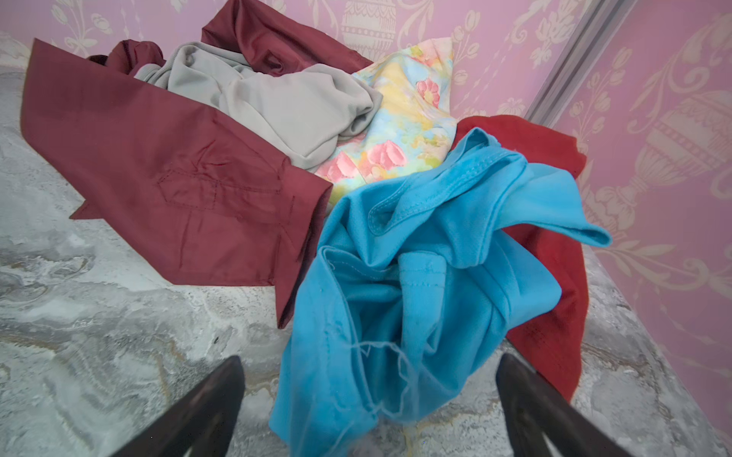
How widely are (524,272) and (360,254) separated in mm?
119

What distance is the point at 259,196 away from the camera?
20.2cm

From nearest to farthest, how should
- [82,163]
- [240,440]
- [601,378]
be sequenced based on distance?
[240,440], [82,163], [601,378]

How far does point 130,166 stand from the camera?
7.76 inches

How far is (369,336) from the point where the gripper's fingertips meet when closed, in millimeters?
72

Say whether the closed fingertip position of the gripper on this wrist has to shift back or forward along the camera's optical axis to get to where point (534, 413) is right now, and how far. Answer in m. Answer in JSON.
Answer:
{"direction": "back", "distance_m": 0.021}

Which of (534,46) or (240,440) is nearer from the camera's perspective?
(240,440)

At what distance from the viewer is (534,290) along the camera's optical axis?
177 mm

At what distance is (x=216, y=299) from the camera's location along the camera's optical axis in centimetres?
20.9

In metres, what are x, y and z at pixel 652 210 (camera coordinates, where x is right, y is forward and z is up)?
(0.340, 0.305, 0.013)

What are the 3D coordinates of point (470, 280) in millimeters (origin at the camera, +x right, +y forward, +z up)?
(68, 170, -36)

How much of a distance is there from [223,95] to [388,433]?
278 mm

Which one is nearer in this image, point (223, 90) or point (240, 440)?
point (240, 440)

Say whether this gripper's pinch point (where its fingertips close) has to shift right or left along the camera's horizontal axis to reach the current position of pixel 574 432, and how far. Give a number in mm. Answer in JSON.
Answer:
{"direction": "right", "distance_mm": 50}

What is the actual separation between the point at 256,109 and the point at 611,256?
466 mm

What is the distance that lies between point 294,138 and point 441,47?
0.30 m

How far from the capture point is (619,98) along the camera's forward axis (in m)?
0.35

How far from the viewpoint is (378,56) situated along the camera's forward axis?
41.2 cm

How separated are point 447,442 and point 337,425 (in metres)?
0.13

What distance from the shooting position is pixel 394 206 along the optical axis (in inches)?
6.21

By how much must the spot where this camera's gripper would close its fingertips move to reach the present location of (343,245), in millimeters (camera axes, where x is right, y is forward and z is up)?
(-14, 61, 37)

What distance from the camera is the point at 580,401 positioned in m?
0.20

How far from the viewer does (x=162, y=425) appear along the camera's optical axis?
0.06 m

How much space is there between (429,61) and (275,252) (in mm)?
334

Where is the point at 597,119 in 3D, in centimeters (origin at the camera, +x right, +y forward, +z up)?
(34.2, 38.0, 14.3)

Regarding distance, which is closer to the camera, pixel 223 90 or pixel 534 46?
pixel 223 90

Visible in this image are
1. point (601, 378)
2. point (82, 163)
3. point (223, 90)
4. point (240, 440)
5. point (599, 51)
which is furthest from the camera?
point (599, 51)
